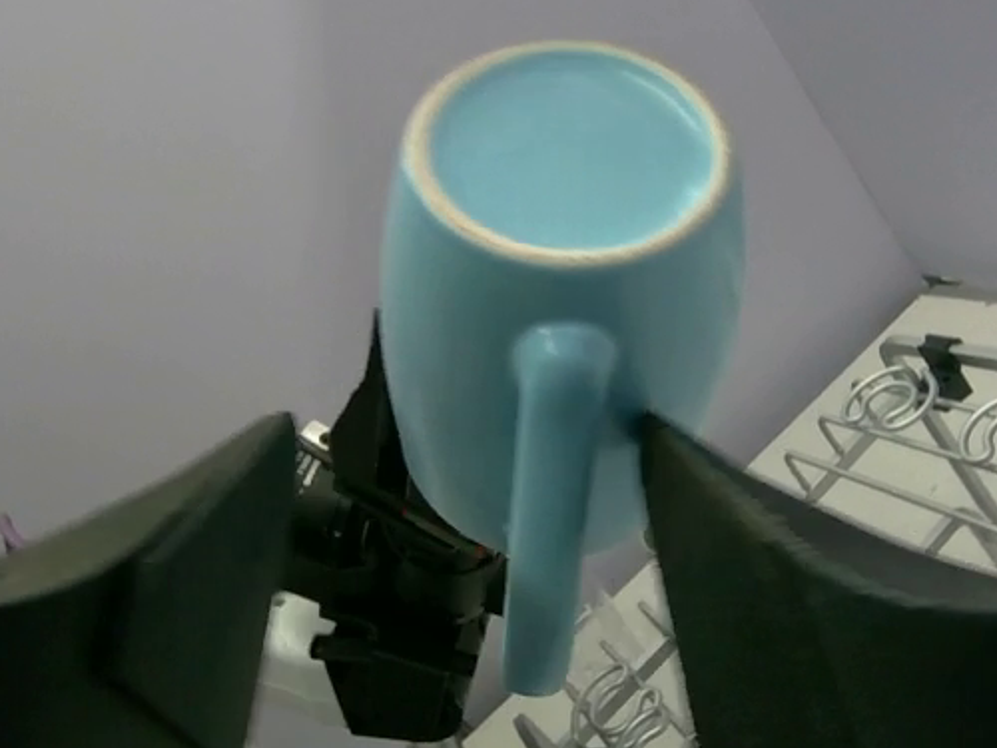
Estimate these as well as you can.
required lateral move for the light-blue mug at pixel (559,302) = right
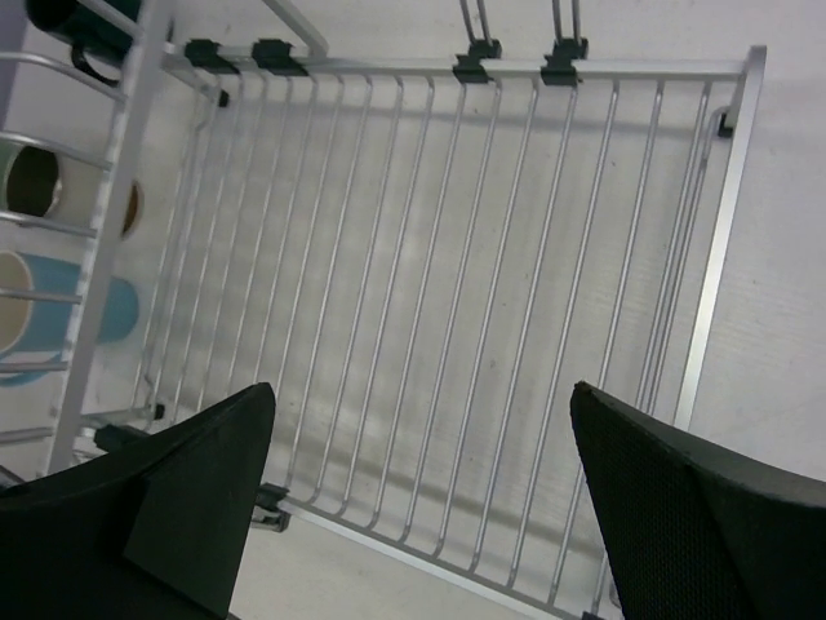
required lateral move for the blue mug = left
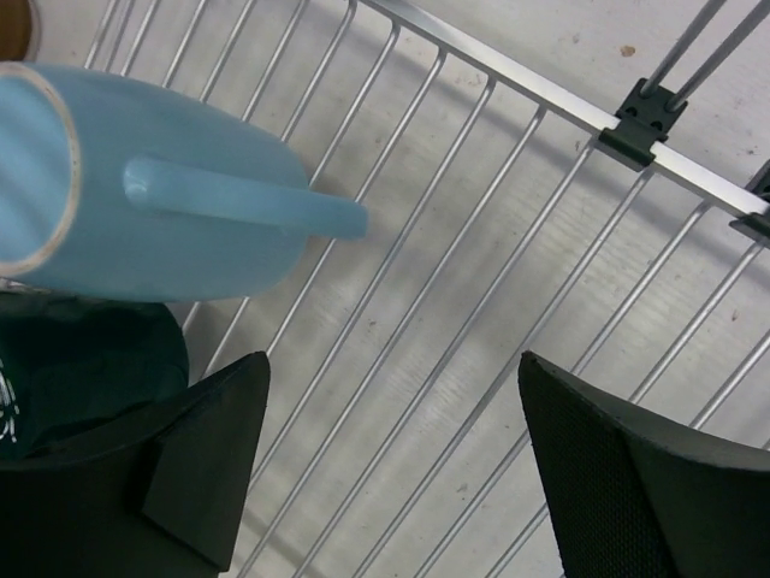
required lateral move for the light-blue mug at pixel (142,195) = left
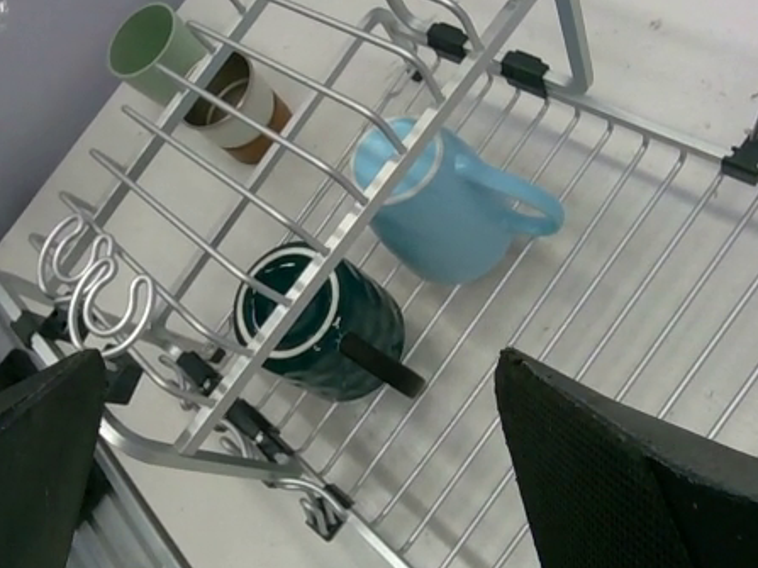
required lateral move for the dish rack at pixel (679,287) = right
